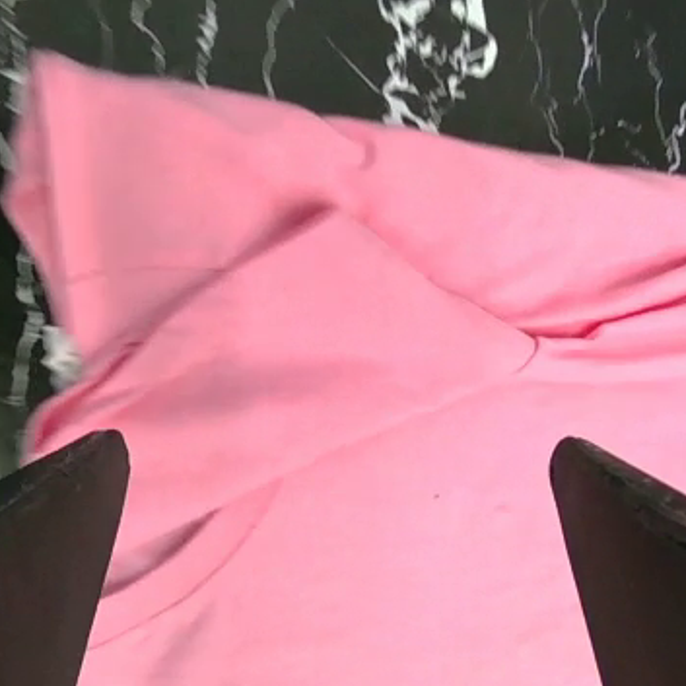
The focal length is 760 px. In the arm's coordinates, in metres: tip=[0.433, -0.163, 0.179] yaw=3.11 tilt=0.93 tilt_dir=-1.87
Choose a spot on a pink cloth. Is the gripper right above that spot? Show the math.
Pink cloth: at (343, 325)
Spot straight below the gripper: (201, 409)
Error right in the picture ≈ 0.059 m
Error up in the picture ≈ 0.035 m
Picture right, in the arm's axes = (cos(yaw), sin(yaw)) = (cos(3.11), sin(3.11)) = (-1.000, 0.032)
Picture up, in the arm's axes = (-sin(yaw), cos(yaw)) = (-0.032, -1.000)
Move = error right × picture right + error up × picture up = 0.059 × (-1.000, 0.032) + 0.035 × (-0.032, -1.000) = (-0.060, -0.033) m
New position = tip + move = (0.433, -0.163) + (-0.060, -0.033) = (0.373, -0.196) m
Length of the move = √((-0.060)² + (-0.033)²) = 0.068 m
Lined up (within 0.02 m)? 0.068 ≥ 0.02, so no
